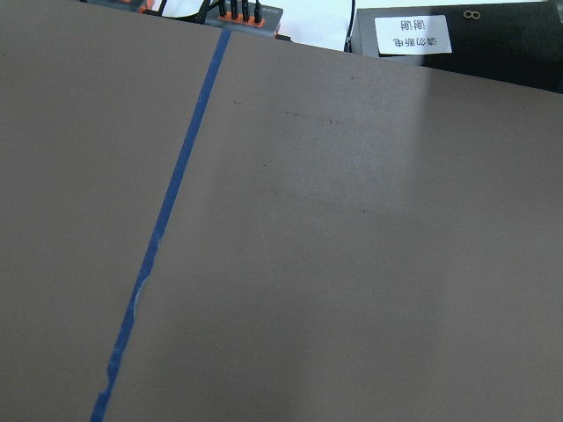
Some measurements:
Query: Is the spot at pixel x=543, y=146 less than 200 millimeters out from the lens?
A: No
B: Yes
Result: A: No
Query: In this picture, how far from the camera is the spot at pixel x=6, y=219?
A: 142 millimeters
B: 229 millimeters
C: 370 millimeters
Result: C: 370 millimeters
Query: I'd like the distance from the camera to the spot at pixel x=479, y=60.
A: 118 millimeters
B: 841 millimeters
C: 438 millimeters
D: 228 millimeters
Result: C: 438 millimeters
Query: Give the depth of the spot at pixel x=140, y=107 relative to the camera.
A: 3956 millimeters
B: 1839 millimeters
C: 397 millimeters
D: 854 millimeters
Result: C: 397 millimeters
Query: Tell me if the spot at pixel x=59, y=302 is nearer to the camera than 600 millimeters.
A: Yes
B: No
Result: A: Yes
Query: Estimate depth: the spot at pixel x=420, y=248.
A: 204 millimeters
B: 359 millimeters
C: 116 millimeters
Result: B: 359 millimeters
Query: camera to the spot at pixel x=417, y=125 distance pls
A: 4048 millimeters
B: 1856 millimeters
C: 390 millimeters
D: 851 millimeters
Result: C: 390 millimeters
